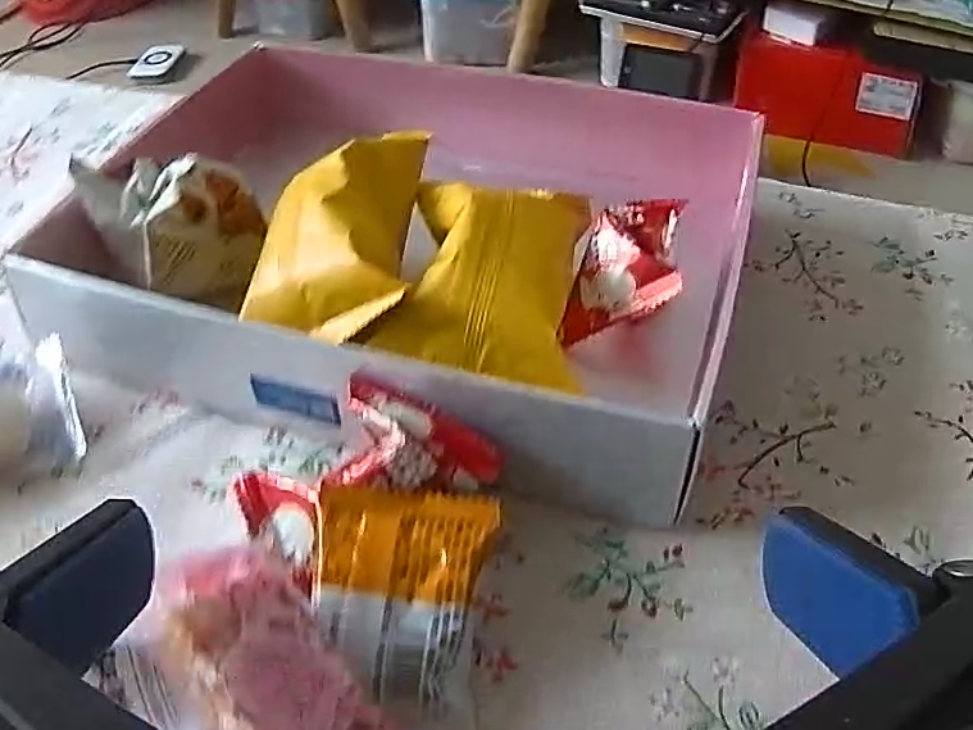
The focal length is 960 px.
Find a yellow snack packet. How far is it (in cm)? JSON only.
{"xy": [324, 277], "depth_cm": 31.1}
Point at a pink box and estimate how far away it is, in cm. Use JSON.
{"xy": [617, 452], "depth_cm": 26.8}
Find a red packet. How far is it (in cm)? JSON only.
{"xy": [631, 277], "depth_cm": 33.6}
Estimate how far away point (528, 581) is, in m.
0.271
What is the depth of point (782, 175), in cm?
106.4
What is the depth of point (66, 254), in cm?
35.3
